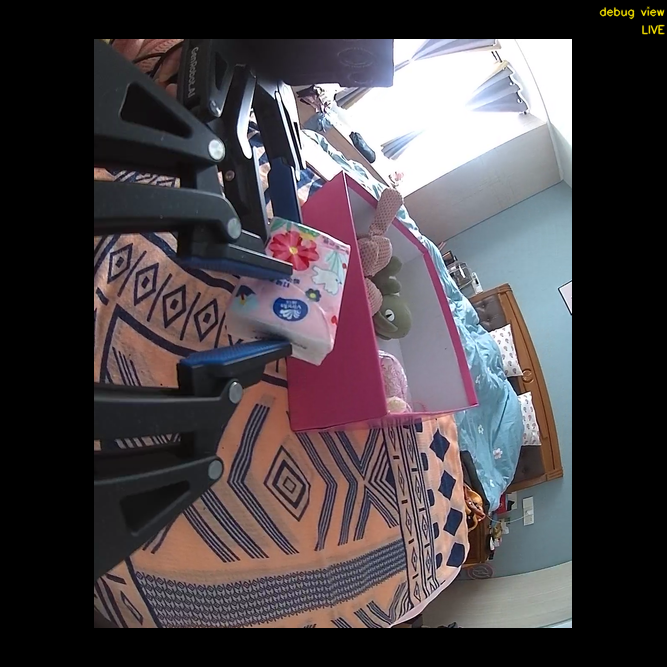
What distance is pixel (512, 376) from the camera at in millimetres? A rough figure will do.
1661 mm
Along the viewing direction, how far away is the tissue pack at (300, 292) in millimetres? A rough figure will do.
128 mm
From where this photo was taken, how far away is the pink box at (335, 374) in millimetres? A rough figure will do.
205 mm
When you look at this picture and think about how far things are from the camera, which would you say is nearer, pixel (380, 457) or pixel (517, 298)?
Pixel (380, 457)
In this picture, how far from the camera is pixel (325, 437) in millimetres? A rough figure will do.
258 mm
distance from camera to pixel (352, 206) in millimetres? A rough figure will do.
344 mm
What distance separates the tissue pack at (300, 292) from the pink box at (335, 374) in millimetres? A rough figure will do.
96 mm
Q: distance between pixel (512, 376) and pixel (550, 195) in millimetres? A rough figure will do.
2198 mm
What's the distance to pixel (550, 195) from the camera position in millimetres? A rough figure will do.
1887 mm
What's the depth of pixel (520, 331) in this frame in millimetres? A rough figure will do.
1806 mm
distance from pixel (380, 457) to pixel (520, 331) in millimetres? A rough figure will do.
2148 mm
